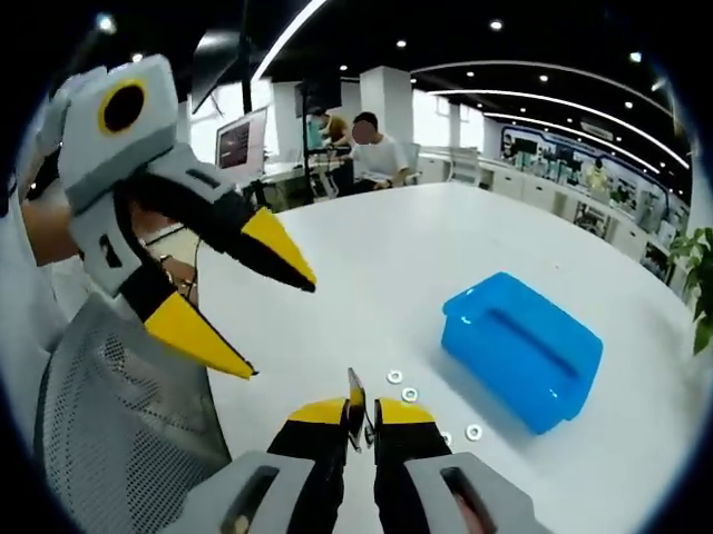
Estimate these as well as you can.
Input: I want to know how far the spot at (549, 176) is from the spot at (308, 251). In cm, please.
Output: 513.2 cm
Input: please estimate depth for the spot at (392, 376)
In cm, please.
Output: 21.5 cm
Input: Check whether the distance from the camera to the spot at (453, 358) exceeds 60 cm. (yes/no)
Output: no
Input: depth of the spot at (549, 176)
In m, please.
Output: 3.150 m
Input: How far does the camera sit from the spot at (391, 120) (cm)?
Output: 296.3 cm
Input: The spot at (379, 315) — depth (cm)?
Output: 28.9 cm
